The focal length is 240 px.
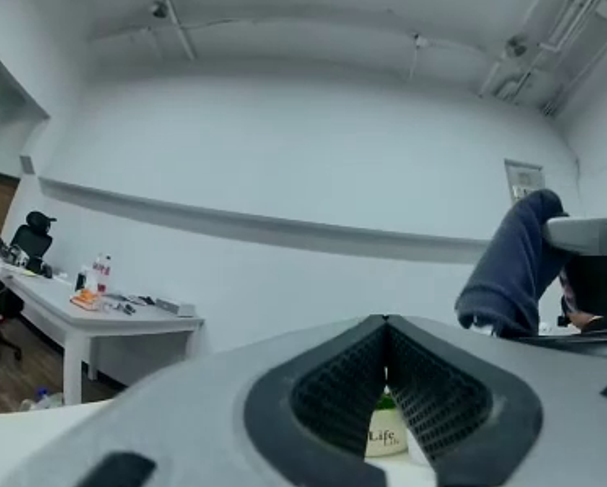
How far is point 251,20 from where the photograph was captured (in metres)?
1.739

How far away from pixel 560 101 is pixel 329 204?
2.828m

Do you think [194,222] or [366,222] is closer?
[366,222]

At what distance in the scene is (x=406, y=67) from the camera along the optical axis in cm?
188.3

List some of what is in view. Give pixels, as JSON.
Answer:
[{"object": "cloth", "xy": [513, 263]}]

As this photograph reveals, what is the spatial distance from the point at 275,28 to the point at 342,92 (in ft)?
3.032

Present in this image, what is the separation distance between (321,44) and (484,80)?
1.698 metres

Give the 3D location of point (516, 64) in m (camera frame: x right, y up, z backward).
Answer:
(1.881, 1.650, -1.309)

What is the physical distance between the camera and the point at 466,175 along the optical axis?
5.308 ft

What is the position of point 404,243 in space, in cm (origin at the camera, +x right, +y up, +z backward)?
(71.1, -1.5, -166.9)

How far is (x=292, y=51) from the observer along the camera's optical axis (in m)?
2.071

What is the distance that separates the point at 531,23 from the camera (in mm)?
972

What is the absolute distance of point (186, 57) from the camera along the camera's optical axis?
2345 mm

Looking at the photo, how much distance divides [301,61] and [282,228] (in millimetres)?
1720

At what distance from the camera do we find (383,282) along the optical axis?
1638 mm

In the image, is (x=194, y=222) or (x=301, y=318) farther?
(x=194, y=222)

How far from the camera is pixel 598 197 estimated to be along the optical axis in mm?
1173

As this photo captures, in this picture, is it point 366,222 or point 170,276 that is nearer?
point 366,222
